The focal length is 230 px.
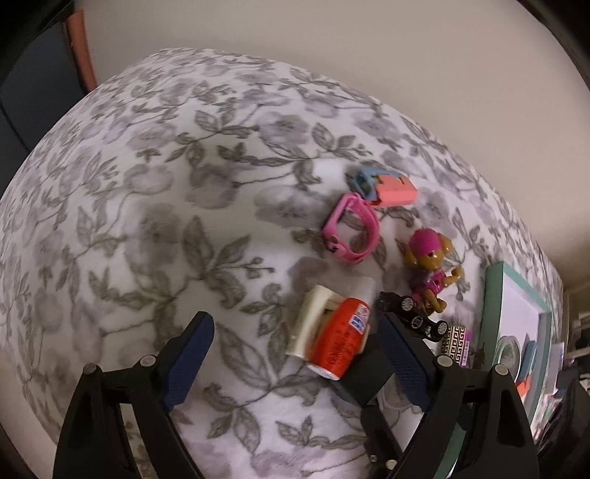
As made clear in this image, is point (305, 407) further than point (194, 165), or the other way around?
point (194, 165)

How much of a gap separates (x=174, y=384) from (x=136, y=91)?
0.461 metres

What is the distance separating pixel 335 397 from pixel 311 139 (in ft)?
0.869

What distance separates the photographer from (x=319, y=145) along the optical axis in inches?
9.46

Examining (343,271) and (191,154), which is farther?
(191,154)

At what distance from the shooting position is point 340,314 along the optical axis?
5.42 inches

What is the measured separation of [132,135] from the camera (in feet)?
0.704

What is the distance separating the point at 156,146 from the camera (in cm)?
21.2

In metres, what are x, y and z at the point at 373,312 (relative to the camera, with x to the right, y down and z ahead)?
(0.068, 0.050, 0.181)

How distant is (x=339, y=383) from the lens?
0.402 feet

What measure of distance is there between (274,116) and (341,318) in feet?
0.823

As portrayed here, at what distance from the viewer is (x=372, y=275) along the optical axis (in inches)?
7.64

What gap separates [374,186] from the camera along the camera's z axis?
0.189 meters

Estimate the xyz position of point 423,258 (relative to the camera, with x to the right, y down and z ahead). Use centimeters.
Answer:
(11.7, 0.5, 18.1)

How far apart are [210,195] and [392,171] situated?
0.207 metres

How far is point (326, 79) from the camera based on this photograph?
0.312 metres

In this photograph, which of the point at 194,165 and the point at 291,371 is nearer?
the point at 291,371

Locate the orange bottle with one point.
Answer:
(339,339)

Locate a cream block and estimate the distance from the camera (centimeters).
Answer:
(313, 317), 14.6 centimeters
